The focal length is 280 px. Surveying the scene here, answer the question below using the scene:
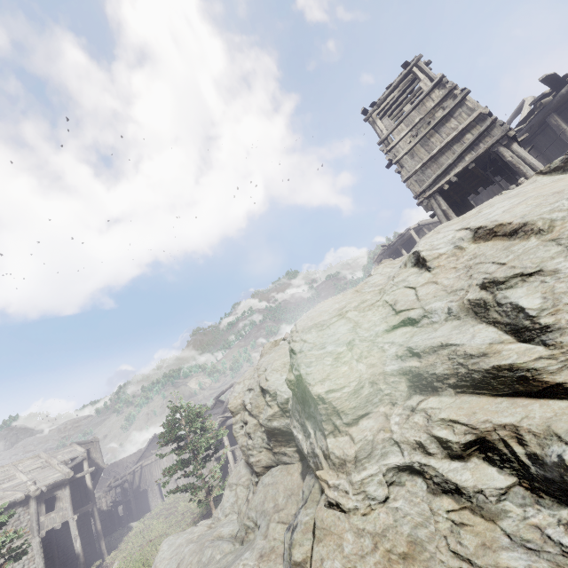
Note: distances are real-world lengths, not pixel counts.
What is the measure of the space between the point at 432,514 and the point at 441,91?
14.5 metres

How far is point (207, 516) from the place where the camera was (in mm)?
20578

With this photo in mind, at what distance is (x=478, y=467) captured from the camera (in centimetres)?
350

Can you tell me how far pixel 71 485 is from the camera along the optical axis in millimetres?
26609

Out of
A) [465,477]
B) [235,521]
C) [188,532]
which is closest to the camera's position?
[465,477]

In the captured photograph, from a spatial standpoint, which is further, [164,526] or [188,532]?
[164,526]

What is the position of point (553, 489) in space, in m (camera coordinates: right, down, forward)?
(2.83, 2.16, 2.98)

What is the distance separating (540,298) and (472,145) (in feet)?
33.6

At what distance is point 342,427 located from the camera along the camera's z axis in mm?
4480

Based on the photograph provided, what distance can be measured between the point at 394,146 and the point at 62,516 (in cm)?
3399

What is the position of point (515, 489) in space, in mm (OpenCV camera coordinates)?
(2601, 2312, 3195)

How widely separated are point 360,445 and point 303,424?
81.1 inches

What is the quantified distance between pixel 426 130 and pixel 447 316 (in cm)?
1106

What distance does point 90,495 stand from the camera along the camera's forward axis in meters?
25.5

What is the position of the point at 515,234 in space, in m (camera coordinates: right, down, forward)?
(3.47, -0.74, 4.26)

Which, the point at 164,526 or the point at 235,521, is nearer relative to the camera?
the point at 235,521

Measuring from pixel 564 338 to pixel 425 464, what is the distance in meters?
2.31

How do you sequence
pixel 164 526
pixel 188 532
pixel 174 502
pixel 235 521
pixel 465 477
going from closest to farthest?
pixel 465 477 < pixel 235 521 < pixel 188 532 < pixel 164 526 < pixel 174 502

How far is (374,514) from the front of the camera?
3.87 metres

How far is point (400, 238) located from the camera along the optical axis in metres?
32.8

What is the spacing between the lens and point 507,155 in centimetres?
1023

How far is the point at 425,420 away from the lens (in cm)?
398

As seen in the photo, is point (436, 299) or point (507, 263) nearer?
point (507, 263)
